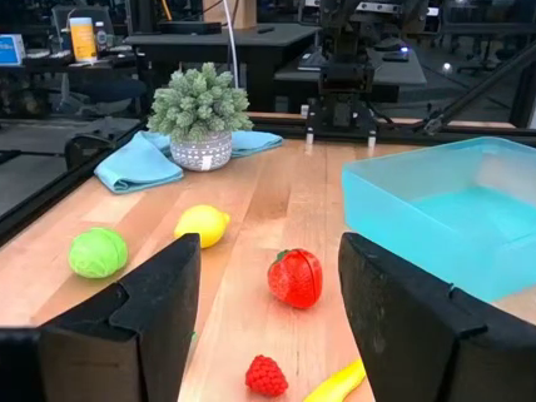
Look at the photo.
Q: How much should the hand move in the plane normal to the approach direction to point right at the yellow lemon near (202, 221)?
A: Move 1.7 inches to the left and 4.7 inches down.
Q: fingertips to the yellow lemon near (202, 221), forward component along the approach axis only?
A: The yellow lemon near (202, 221): 10.6 inches.
